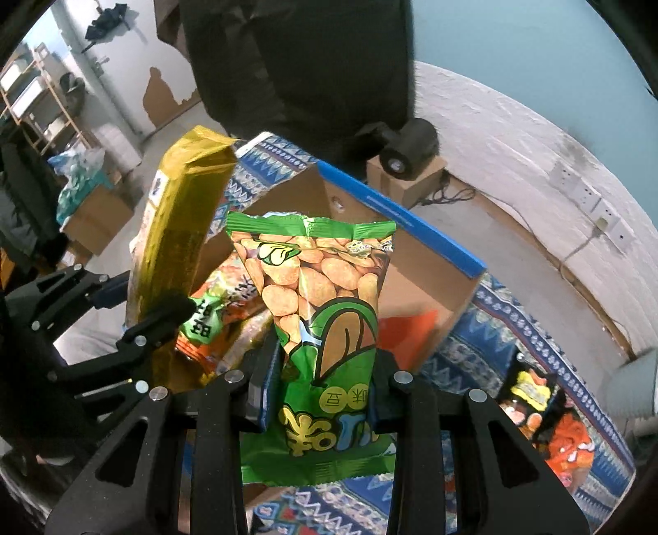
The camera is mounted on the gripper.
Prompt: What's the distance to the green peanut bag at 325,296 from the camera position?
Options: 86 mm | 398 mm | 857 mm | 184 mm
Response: 86 mm

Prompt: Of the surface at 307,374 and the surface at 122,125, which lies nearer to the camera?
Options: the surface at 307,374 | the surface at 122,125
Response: the surface at 307,374

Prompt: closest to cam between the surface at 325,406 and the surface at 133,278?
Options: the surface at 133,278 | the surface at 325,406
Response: the surface at 325,406

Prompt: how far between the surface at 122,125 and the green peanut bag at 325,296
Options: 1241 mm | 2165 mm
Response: 2165 mm

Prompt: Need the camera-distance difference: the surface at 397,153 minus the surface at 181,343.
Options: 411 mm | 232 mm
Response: 411 mm

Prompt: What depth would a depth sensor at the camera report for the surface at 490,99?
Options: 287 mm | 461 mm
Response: 461 mm

